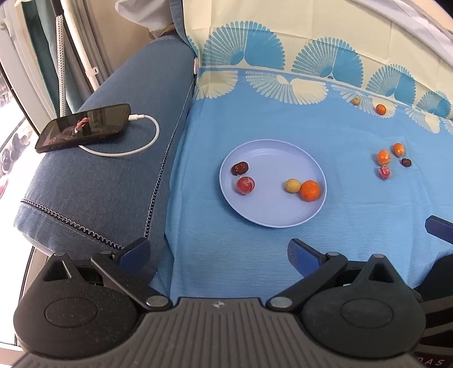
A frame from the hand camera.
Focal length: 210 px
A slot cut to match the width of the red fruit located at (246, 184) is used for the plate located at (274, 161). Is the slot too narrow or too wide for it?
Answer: too narrow
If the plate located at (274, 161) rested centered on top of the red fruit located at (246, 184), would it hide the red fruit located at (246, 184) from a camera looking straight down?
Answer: yes
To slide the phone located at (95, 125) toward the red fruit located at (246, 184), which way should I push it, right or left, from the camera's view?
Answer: right
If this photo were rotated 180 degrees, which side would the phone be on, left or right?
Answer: right
